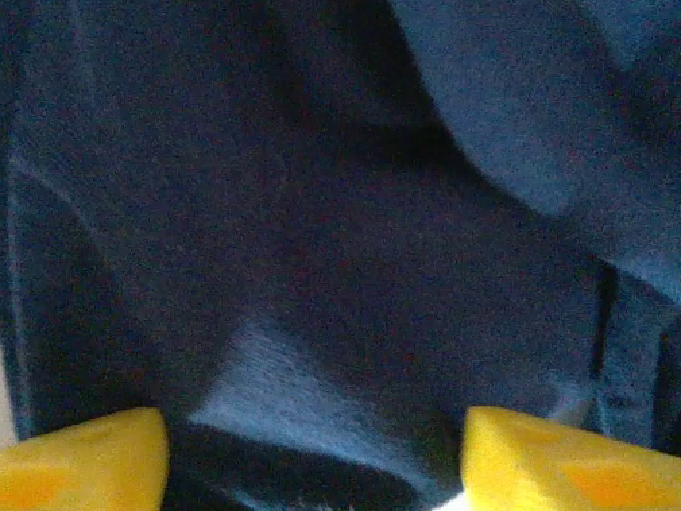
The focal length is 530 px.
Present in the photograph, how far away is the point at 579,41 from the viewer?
79 mm

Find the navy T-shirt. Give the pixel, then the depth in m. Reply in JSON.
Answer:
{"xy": [290, 247], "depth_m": 0.086}

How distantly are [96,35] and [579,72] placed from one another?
0.228 ft

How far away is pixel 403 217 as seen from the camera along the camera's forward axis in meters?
0.09

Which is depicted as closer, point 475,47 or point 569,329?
point 475,47

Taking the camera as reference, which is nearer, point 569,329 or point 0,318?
point 0,318

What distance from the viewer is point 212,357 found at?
86mm

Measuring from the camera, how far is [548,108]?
0.263 ft

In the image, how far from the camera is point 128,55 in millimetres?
70

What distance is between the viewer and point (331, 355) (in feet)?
0.30

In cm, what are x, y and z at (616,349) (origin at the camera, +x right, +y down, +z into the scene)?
(5.7, 1.9, 11.3)

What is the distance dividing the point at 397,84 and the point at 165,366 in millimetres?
60

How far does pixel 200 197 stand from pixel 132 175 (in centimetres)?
1.0

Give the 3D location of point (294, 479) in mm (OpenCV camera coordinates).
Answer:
(-9, 42, 100)

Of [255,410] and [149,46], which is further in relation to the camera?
[255,410]

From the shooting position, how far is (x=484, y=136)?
0.276 feet

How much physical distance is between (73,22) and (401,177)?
0.06 meters

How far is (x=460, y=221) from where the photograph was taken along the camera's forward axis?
0.316 ft
